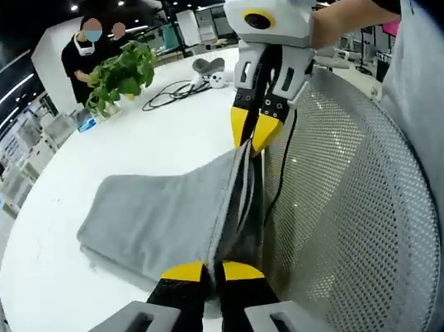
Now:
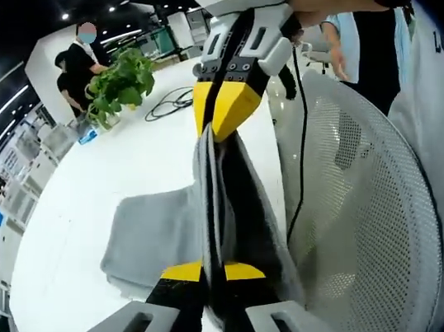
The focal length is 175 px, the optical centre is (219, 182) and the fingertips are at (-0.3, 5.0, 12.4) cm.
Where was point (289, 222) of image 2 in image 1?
[265, 214]
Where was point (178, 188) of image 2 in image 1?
[166, 174]
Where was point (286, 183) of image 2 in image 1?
[268, 176]
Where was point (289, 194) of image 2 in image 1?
[269, 188]
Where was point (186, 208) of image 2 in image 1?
[166, 192]
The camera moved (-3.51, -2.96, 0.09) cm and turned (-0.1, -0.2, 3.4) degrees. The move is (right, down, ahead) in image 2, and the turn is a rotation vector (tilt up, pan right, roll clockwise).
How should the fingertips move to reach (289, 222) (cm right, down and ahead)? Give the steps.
In image 1: (265, 214)
Lens distortion: too large to triangulate
Depth by eye ≈ 25.1 cm
Right of the camera ≈ 10.8 cm
Down from the camera ≈ 6.3 cm
From the fingertips = (right, down, depth) - fingertips = (10.8, 6.3, 25.1) - (-0.3, 5.0, 12.4) = (11.1, 1.3, 12.7) cm
Between the fingers? no
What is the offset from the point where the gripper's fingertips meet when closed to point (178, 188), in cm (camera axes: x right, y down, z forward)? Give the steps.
In image 1: (166, 174)
Lens distortion: too large to triangulate
Depth by eye ≈ 34.7 cm
Right of the camera ≈ -8.3 cm
Down from the camera ≈ 1.2 cm
From the fingertips = (right, down, depth) - fingertips = (-8.3, 1.2, 34.7) - (-0.3, 5.0, 12.4) = (-8.0, -3.8, 22.3) cm
Between the fingers? no
